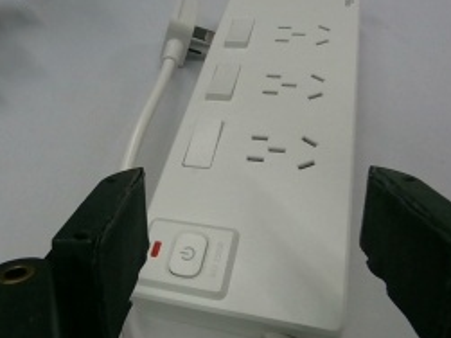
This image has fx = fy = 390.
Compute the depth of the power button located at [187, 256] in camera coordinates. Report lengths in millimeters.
The depth is 153 mm.

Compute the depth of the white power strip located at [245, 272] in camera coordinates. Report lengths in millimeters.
The depth is 150 mm.

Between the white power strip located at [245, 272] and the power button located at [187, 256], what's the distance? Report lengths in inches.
Around 0.9 in, point to point.

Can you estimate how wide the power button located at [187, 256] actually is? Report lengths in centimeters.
I'd say 1.3 cm.

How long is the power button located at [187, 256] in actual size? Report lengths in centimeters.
Around 1.9 cm long.

